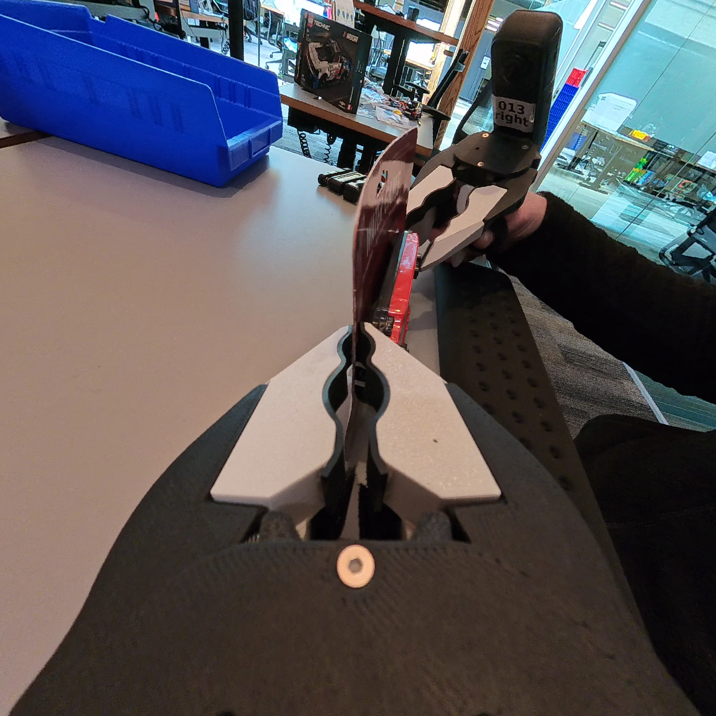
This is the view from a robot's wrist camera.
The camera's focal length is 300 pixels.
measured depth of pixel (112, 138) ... 36.0 centimetres
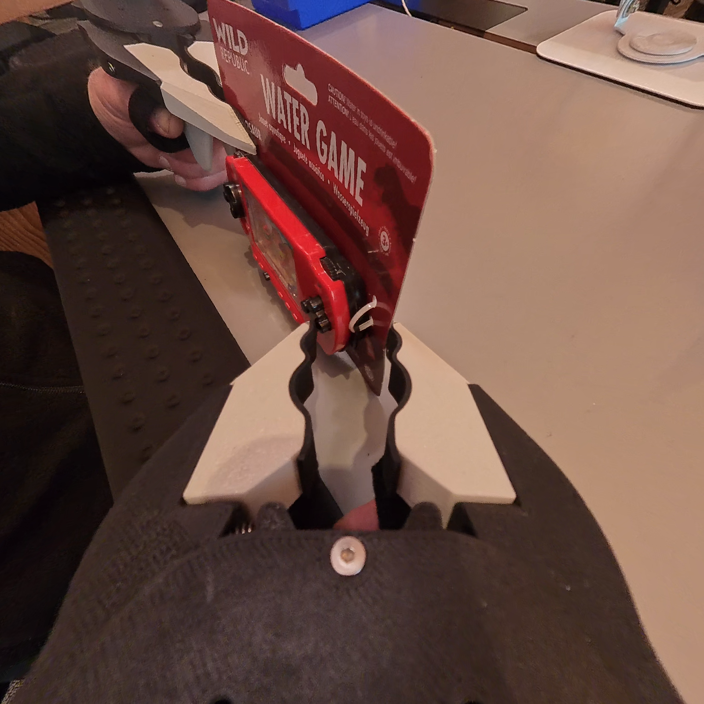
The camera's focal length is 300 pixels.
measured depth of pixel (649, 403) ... 17.4 centimetres
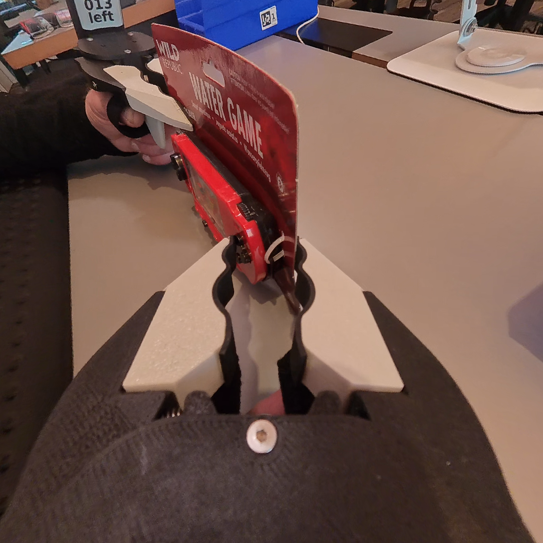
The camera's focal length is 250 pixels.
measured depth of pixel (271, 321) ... 19.2 centimetres
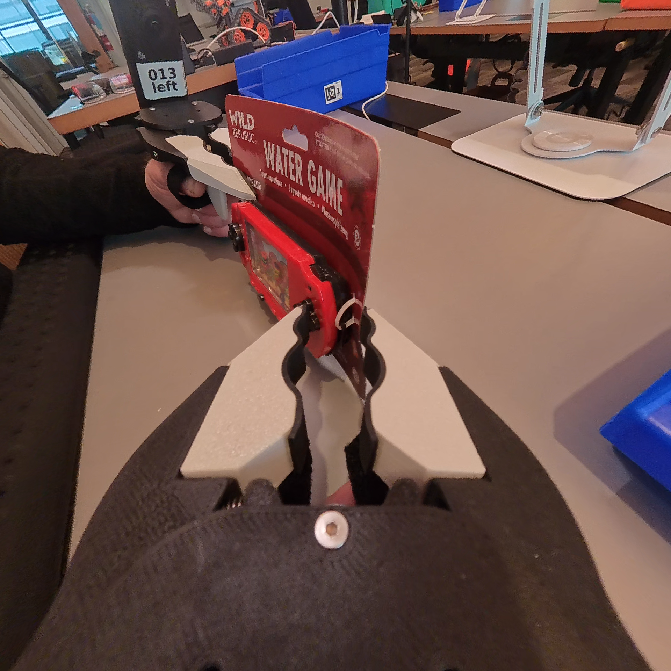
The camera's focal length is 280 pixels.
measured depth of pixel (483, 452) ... 6.7 centimetres
